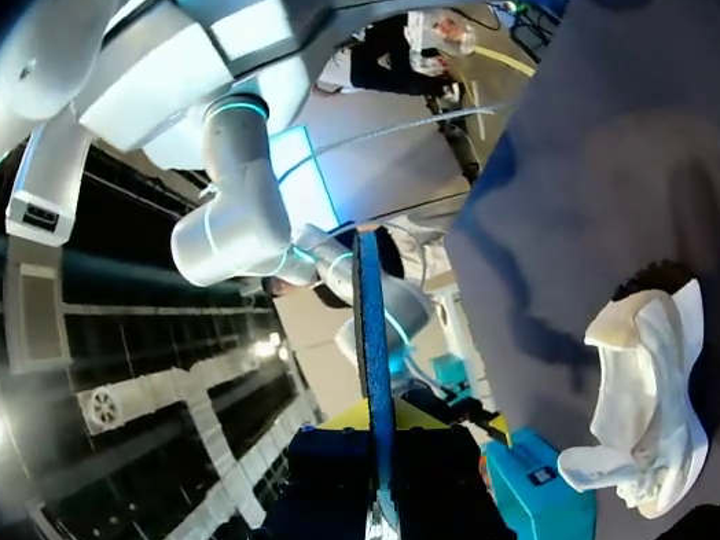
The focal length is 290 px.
Depth order question: does the spot at pixel 226,179 come after the spot at pixel 624,290 going away from the camera? Yes or no?
yes
Depth estimate for the insole at pixel 374,348, please. Answer in cm.
8.9cm
the depth at the spot at pixel 239,164, in cm?
39.4cm
